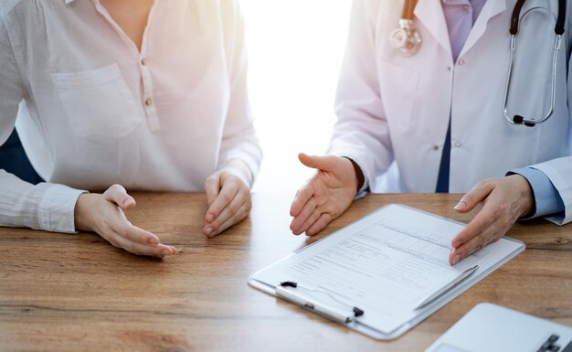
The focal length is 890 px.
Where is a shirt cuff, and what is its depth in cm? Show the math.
Pixel: (541, 192)
Edges: (524, 167), (555, 213)
Span in pixels = √((555 − 524)² + (213 − 167)²) = 55 px
Real span ≈ 7.4 cm
Depth = focal length × real span ÷ span in pixels = 890 × 7.4 ÷ 55 = 119.7 cm
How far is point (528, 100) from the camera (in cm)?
136.4
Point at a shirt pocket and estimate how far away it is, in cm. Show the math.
Pixel: (98, 103)
Edges: (53, 73), (132, 130)
Span in pixels = √((132 − 53)² + (130 − 73)²) = 97 px
Real span ≈ 14.6 cm
Depth = focal length × real span ÷ span in pixels = 890 × 14.6 ÷ 97 = 134.0 cm
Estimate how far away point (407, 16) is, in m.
1.400
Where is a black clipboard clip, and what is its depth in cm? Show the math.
Pixel: (316, 304)
Edges: (276, 287), (361, 315)
Span in pixels = √((361 − 276)² + (315 − 287)²) = 89 px
Real span ≈ 10.2 cm
Depth = focal length × real span ÷ span in pixels = 890 × 10.2 ÷ 89 = 102.0 cm
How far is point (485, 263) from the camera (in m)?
1.094
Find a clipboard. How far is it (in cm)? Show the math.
Pixel: (361, 305)
Edges: (248, 283), (523, 245)
Span in pixels = √((523 − 248)² + (283 − 245)²) = 278 px
Real span ≈ 33.8 cm
Depth = focal length × real span ÷ span in pixels = 890 × 33.8 ÷ 278 = 108.2 cm
